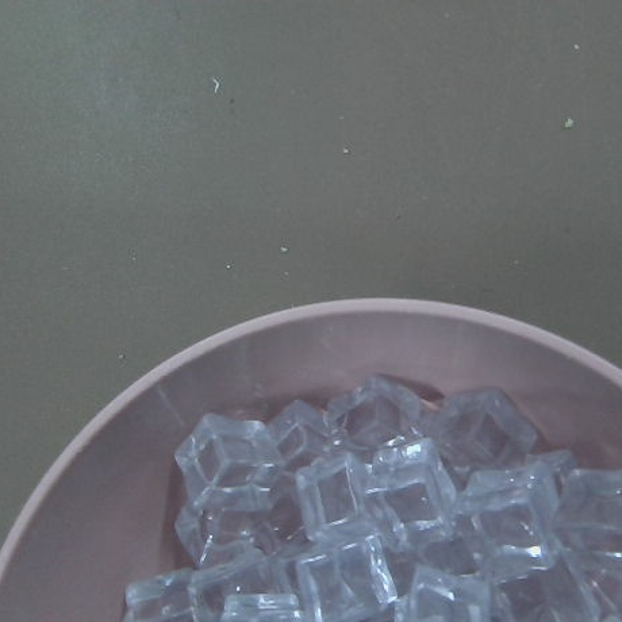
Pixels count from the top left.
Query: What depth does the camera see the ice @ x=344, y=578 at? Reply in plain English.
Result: The ice @ x=344, y=578 is at a depth of 18 cm.
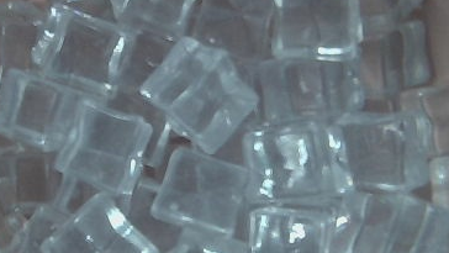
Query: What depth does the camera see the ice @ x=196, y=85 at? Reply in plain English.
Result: The ice @ x=196, y=85 is at a depth of 16 cm.
